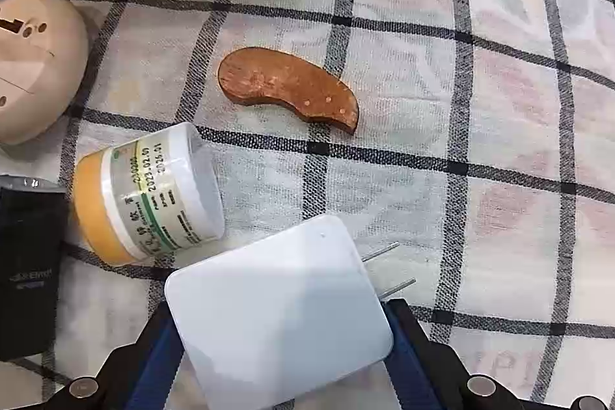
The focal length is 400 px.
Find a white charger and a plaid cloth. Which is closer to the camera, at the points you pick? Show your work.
White charger: pixel (275, 319), depth ≈ 10.0 cm
Plaid cloth: pixel (565, 151), depth ≈ 13.9 cm
Depths: 10.0 < 13.9
Answer: white charger
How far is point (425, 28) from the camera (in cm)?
15.0
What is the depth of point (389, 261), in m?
0.141
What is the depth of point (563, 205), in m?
0.137
